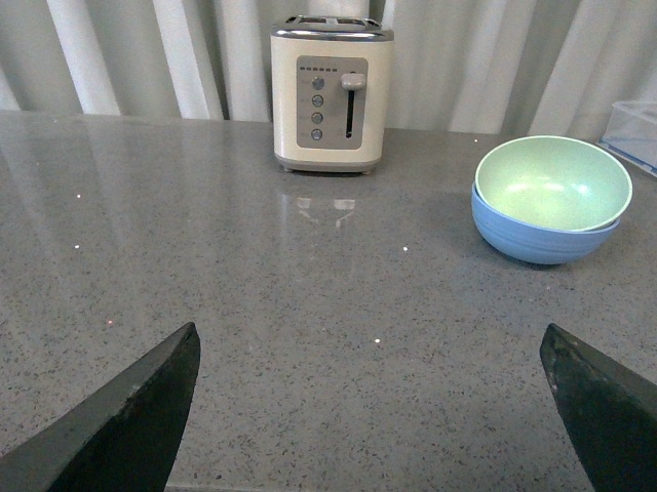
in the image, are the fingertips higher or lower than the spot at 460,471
In the image, the fingertips appear higher than the spot at 460,471.
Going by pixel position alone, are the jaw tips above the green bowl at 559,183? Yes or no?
No.
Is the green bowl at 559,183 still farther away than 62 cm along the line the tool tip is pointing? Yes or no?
no
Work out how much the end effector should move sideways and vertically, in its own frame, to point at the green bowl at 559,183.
It's 23 cm right and 8 cm down.
